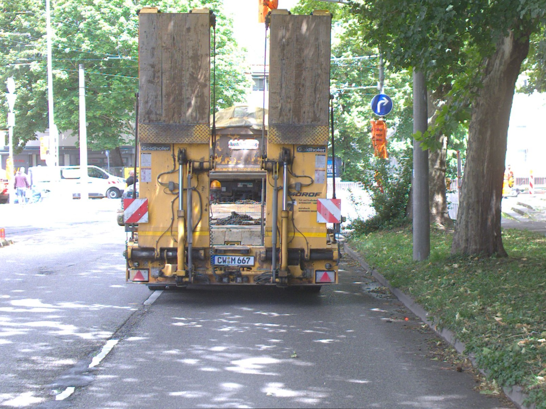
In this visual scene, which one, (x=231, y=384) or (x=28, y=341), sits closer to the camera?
(x=231, y=384)

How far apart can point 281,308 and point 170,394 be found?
220 inches

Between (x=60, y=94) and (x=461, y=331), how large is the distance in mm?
53028

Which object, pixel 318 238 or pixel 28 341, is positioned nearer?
pixel 28 341

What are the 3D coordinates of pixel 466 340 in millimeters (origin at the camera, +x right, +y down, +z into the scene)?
(1713, 1196, 10364)

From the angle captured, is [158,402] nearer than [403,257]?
Yes

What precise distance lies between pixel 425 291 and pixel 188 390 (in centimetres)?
614

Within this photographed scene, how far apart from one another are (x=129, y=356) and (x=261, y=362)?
3.85 ft

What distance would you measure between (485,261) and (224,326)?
515 cm

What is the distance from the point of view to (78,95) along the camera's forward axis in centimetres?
6182

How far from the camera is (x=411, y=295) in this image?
14650 mm

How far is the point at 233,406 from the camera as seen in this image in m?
7.96

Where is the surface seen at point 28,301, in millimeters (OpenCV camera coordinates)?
(-2992, 1183, 14297)

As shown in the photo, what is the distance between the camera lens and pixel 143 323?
12.4 metres

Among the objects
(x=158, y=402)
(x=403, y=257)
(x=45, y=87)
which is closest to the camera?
(x=158, y=402)

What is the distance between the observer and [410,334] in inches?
461

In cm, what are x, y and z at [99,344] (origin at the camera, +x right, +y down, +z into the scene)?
(-161, 129, 1084)

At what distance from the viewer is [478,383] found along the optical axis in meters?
8.76

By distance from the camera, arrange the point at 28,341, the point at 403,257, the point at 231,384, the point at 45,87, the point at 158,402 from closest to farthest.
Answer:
the point at 158,402, the point at 231,384, the point at 28,341, the point at 403,257, the point at 45,87

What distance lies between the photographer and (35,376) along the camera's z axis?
899cm

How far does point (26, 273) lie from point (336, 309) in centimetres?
663

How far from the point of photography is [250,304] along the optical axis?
14.3 metres

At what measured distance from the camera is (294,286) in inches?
523
